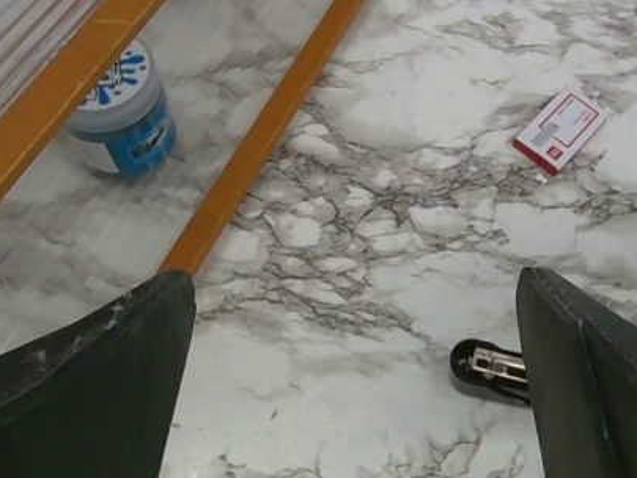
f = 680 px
In this photo, of the spot at [227, 84] and the spot at [324, 351], the more distant one is the spot at [227, 84].
The distance between the camera and the spot at [55, 184] comes out to 0.466 m.
The distance between the camera and the spot at [129, 84] comes out to 0.403 m.
The camera sees the spot at [439, 213] at a depth of 0.459 m.
From the lens, the spot at [340, 3] is about 0.512 m away.
Measured point to point, the spot at [101, 224] and the spot at [227, 84] are 0.134 m apart.
The depth of the spot at [101, 224] is 0.454 m.
